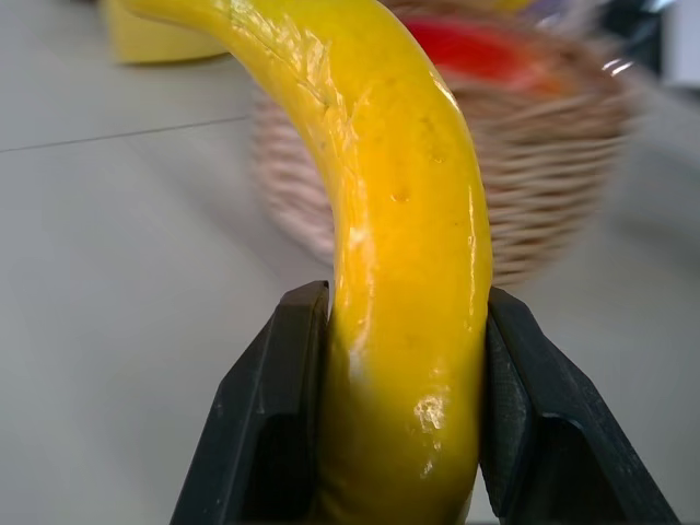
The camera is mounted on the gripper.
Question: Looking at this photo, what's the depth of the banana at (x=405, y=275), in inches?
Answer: Approximately 2.9 inches.

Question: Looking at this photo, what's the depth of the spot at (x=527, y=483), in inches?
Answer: Approximately 2.4 inches.

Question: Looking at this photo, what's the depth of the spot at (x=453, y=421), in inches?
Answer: Approximately 2.6 inches.

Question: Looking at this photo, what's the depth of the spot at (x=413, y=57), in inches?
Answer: Approximately 3.4 inches.

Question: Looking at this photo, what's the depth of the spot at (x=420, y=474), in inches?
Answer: Approximately 2.5 inches.

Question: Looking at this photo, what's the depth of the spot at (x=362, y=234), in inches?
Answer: Approximately 3.0 inches.

